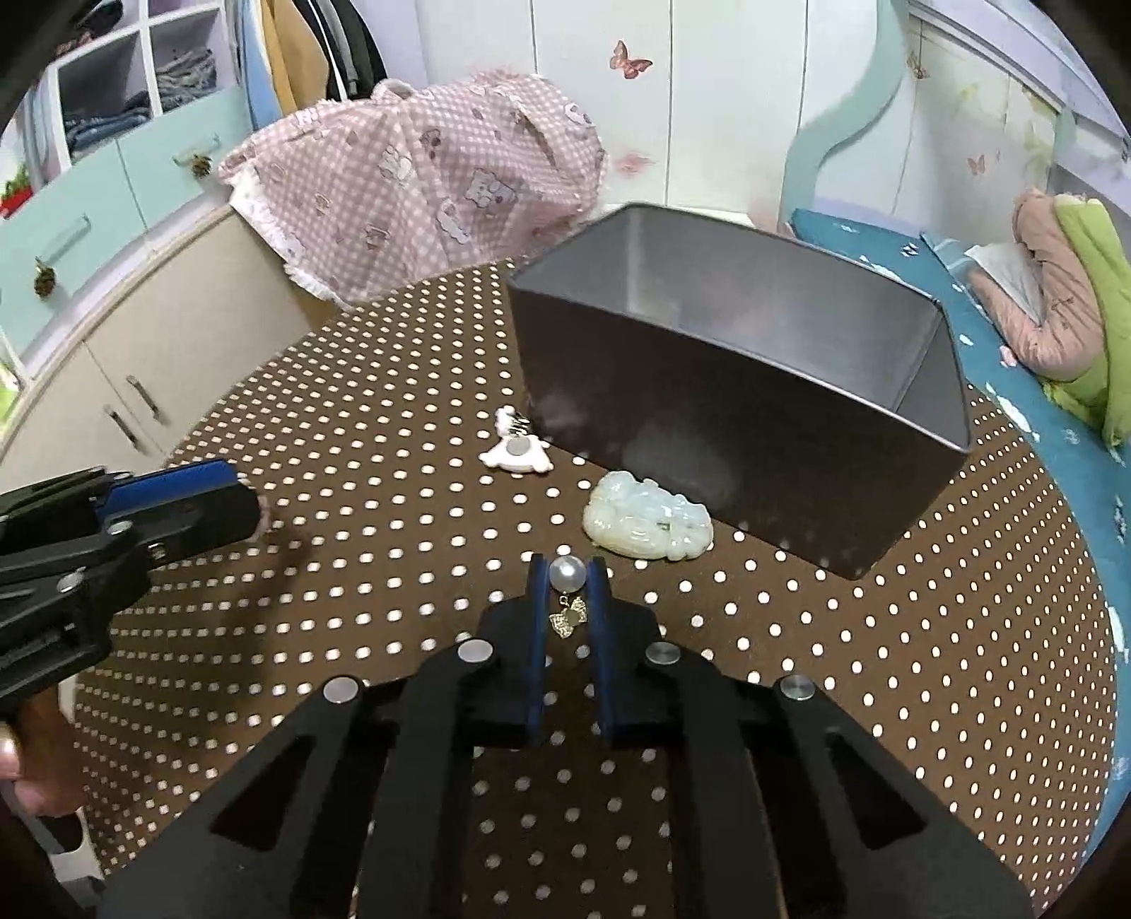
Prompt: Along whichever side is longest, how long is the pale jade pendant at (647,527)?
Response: around 44mm

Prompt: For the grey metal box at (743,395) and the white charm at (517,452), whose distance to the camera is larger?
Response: the white charm

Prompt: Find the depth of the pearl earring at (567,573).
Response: around 123mm

